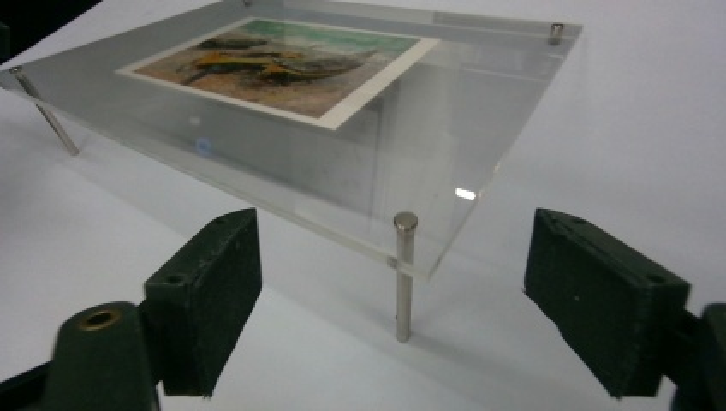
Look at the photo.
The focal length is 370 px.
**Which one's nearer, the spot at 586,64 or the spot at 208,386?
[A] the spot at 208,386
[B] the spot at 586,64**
[A]

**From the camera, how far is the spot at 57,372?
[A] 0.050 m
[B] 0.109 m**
[A]

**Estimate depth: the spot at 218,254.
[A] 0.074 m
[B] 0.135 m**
[A]

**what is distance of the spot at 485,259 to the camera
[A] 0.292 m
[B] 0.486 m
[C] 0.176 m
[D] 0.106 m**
[C]

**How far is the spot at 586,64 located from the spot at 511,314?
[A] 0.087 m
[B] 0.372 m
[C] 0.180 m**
[C]

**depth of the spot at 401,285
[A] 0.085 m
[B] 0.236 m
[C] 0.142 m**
[C]

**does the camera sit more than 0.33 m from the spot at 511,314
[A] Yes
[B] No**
[B]

